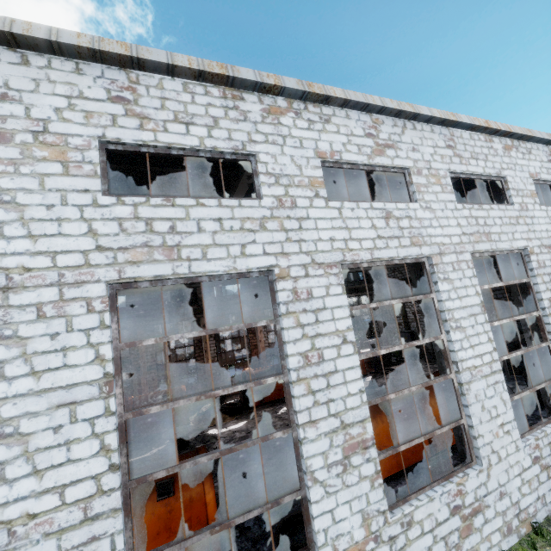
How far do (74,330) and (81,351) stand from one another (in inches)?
13.3

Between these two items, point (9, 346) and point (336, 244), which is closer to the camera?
point (9, 346)

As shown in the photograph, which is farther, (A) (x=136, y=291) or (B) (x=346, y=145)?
(B) (x=346, y=145)

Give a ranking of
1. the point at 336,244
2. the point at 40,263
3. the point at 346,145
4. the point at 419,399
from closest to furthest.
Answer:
the point at 40,263, the point at 336,244, the point at 346,145, the point at 419,399

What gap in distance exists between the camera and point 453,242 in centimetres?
770

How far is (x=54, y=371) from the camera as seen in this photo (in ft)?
12.9

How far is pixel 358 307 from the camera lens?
6266 millimetres

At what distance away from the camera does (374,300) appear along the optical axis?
28.9 meters

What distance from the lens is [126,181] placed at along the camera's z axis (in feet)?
30.6

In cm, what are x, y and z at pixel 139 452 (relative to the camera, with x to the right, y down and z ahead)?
(-712, 924, 1438)

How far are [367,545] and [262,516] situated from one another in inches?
155

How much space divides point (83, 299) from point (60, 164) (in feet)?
7.42

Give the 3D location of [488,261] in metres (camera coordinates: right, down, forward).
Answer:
(14.65, -0.98, 18.94)

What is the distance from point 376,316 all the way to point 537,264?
20.4 meters

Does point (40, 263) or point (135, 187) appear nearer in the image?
point (40, 263)

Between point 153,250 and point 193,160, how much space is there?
497 centimetres

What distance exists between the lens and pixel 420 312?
22703 millimetres

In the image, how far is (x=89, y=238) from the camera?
4434 mm

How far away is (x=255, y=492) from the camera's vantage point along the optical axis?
839 cm

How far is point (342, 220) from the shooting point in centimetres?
640

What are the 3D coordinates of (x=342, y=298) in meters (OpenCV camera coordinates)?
(1.45, 0.50, 5.98)

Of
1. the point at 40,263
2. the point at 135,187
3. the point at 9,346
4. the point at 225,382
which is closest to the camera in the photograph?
the point at 9,346

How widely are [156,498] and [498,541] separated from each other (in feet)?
26.0
